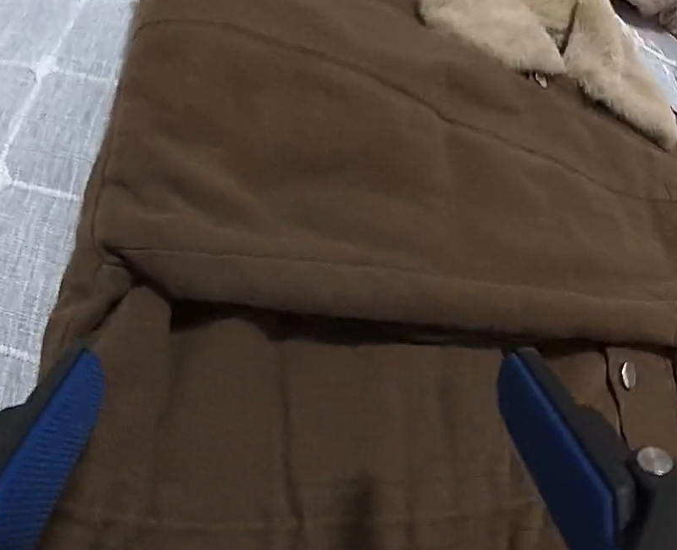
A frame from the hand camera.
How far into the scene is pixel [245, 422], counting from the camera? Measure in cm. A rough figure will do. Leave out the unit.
16

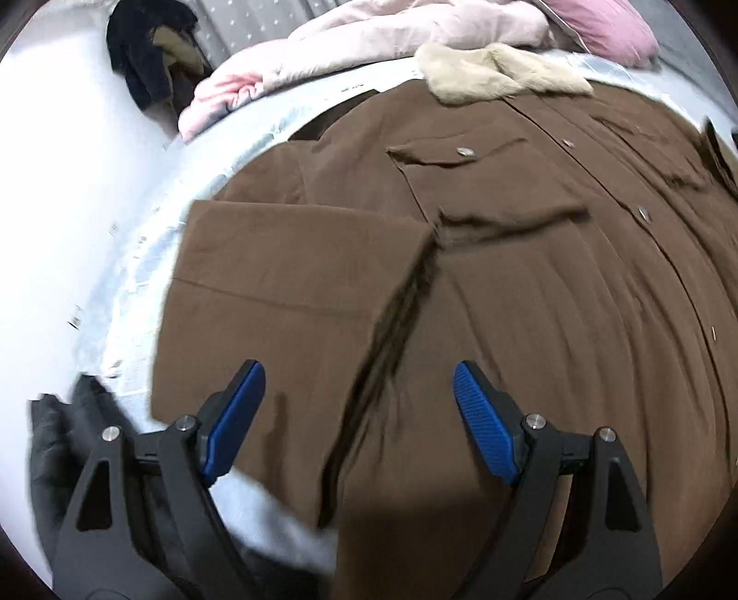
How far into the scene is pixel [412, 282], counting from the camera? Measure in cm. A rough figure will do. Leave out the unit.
14

